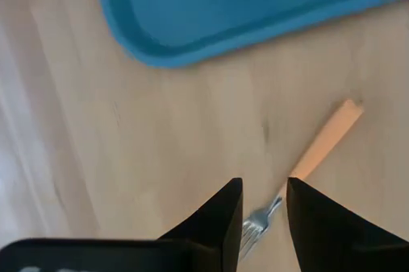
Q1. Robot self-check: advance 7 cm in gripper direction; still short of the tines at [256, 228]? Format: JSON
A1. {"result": true}

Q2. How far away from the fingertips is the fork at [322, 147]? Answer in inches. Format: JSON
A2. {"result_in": 6.2}

